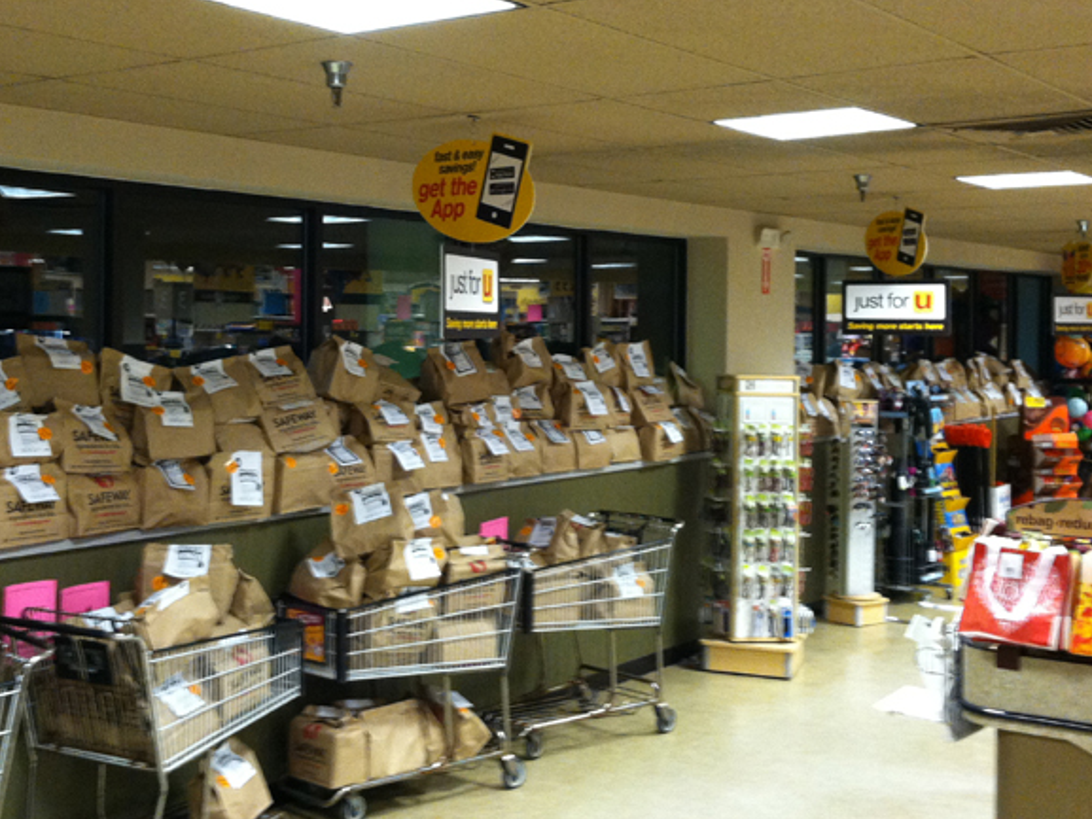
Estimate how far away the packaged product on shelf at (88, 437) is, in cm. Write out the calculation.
Edges: (60, 437), (129, 437)
True size ≈ 25.4 cm
Size in the image = 129 - 60 = 69 px
Focal length ≈ 1290 px
Distance = focal length * true size / size in the image = 1290 * 25.4 / 69 = 474.9 cm
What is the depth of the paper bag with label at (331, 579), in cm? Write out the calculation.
Edges: (294, 569), (363, 589)
True size ≈ 29.0 cm
Size in the image = sqrt((363 - 294)^2 + (589 - 569)^2) = 72 px
Distance = focal length * true size / size in the image = 1290 * 29.0 / 72 = 519.6 cm
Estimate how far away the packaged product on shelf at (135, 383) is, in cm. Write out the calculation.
Edges: (131, 356), (131, 429)
True size ≈ 28.1 cm
Size in the image = 429 - 356 = 73 px
Distance = focal length * true size / size in the image = 1290 * 28.1 / 73 = 496.6 cm
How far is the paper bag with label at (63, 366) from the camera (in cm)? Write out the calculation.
Edges: (23, 368), (96, 368)
True size ≈ 27.3 cm
Size in the image = 96 - 23 = 73 px
Distance = focal length * true size / size in the image = 1290 * 27.3 / 73 = 482.4 cm
